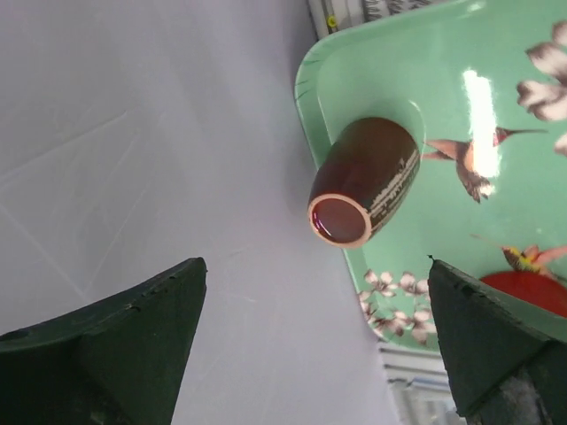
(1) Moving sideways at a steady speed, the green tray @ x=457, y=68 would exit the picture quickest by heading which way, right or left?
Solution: right
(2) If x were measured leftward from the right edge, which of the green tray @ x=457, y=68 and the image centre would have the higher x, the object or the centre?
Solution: the centre
